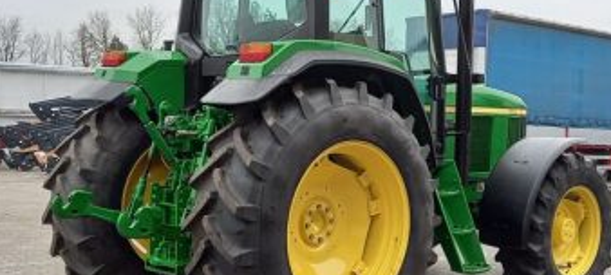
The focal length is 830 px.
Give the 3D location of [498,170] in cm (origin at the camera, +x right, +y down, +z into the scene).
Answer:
(143, 25, 615)

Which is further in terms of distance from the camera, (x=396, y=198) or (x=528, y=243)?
(x=528, y=243)

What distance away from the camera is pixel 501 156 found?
6.55 metres

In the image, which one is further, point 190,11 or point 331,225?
point 190,11

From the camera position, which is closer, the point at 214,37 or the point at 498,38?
the point at 214,37

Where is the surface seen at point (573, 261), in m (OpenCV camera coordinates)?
(2.08, 0.96, 6.40)

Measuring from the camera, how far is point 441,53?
5848 millimetres

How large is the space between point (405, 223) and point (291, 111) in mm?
1020

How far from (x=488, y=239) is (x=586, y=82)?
14812 mm

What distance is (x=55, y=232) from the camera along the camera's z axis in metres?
5.46

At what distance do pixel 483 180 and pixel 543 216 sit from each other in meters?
0.72

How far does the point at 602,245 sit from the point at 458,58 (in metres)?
1.94

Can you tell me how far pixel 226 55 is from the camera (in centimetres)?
551

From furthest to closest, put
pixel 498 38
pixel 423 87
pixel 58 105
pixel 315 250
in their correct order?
pixel 58 105, pixel 498 38, pixel 423 87, pixel 315 250

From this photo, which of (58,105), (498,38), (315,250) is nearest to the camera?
(315,250)

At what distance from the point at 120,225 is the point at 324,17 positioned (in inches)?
66.6

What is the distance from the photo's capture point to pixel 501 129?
6848 mm

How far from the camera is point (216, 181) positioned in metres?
4.21

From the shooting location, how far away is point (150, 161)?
5.53m

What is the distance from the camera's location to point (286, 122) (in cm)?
433

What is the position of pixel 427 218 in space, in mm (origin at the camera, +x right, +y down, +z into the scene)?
(716, 471, 4866)

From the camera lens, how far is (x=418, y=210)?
484 cm

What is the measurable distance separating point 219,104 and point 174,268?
1156 mm
